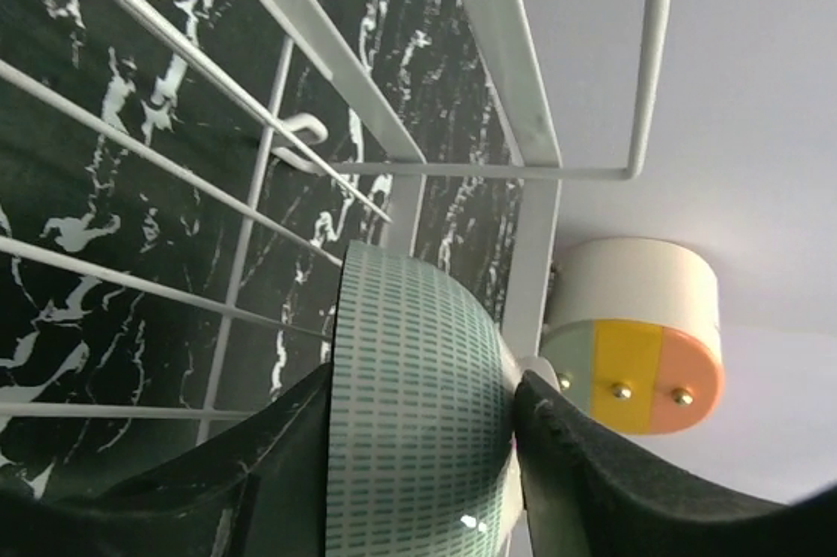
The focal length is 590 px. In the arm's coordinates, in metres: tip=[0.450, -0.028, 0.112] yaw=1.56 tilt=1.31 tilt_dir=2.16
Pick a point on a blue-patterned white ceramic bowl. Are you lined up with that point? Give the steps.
Blue-patterned white ceramic bowl: pixel (423, 473)
Where the gripper would land, going straight down: (129, 337)
Offset right in the picture ≈ -0.032 m (measured parallel to the ground, though from here the point appears right of the landing spot)
Offset up in the picture ≈ -0.006 m
Picture right, in the arm's axes = (cos(yaw), sin(yaw)) = (cos(1.56), sin(1.56)) = (0.011, 1.000)
Picture up, in the arm's axes = (-sin(yaw), cos(yaw)) = (-1.000, 0.011)
Move = offset right * picture right + offset up * picture up = -0.032 * (0.011, 1.000) + (-0.006) * (-1.000, 0.011) = (0.006, -0.032) m
Target = tip + move = (0.450, -0.028) + (0.006, -0.032) = (0.456, -0.060) m
Distance to move = sqrt(0.006^2 + (-0.032)^2) = 0.033 m
Lined up (within 0.02 m)? 0.033 >= 0.02, so no
